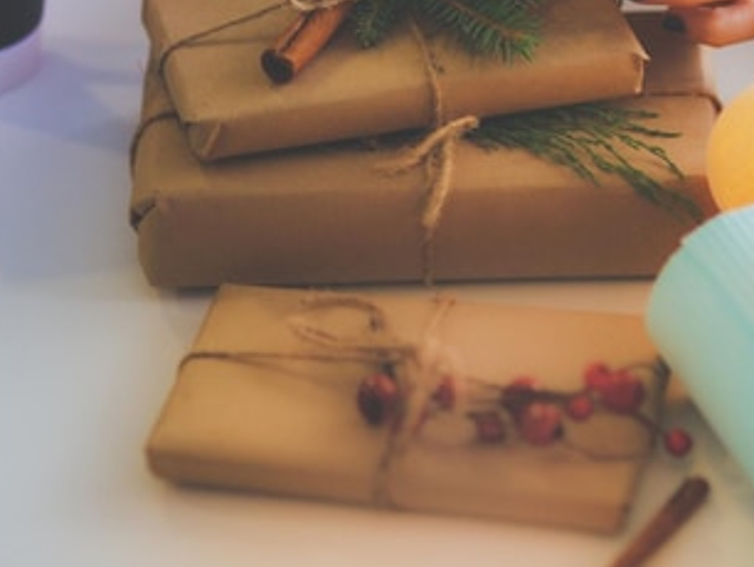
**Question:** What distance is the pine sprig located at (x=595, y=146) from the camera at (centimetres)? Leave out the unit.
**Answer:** 83.4

